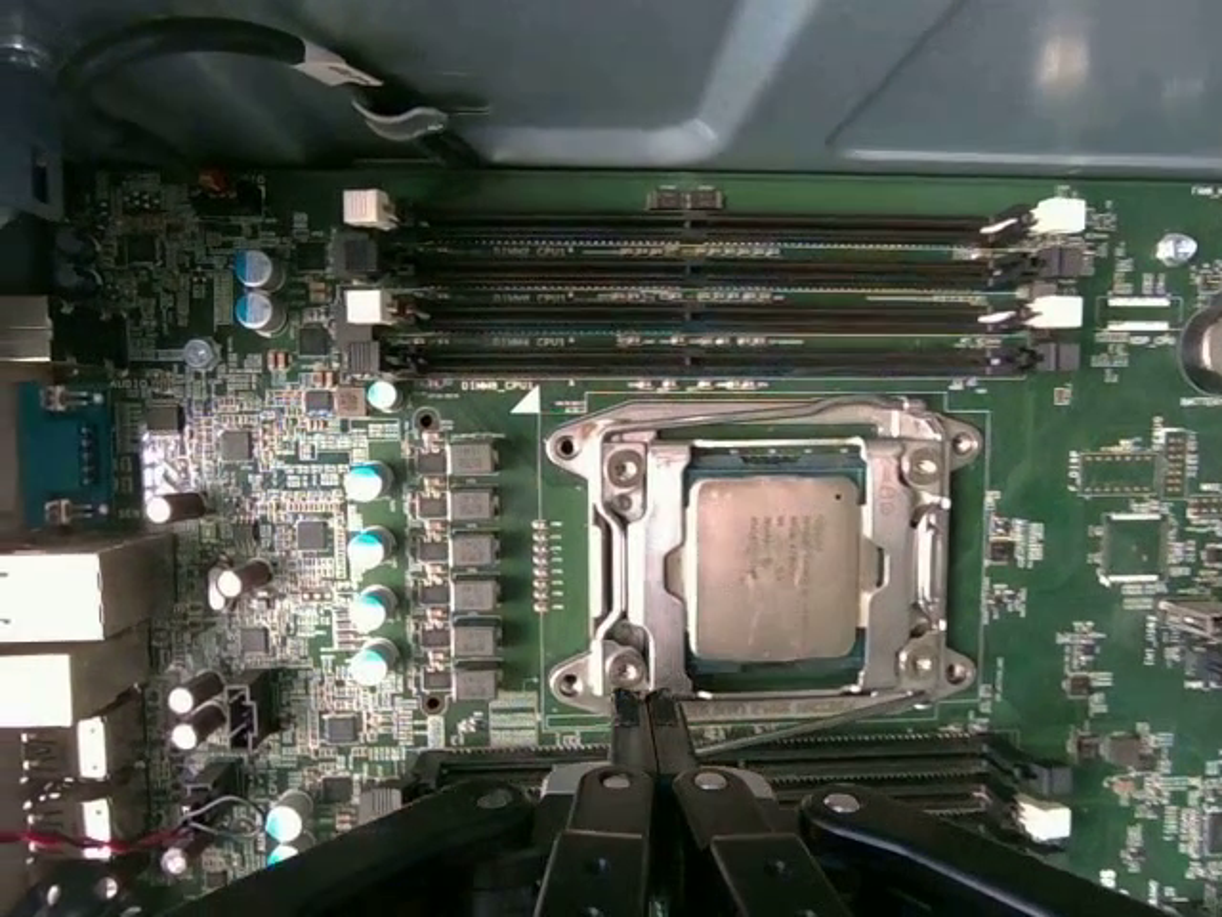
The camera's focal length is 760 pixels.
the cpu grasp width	42 millimeters.
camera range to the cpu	175 millimeters.
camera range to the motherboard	186 millimeters.
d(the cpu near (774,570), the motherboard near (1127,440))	96 millimeters.
